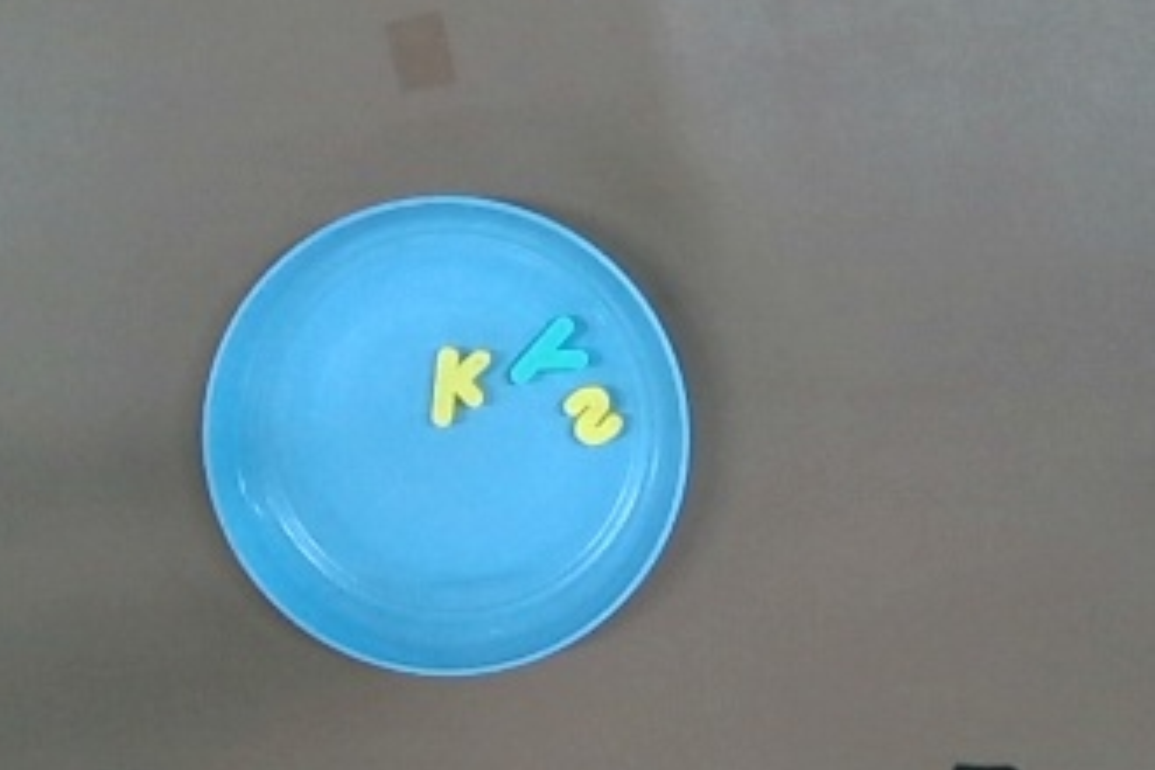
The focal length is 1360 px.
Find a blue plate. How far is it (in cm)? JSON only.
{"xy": [432, 530], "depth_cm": 57.3}
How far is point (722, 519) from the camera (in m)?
0.583
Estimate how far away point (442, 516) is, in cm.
57.3
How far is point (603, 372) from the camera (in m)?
0.568
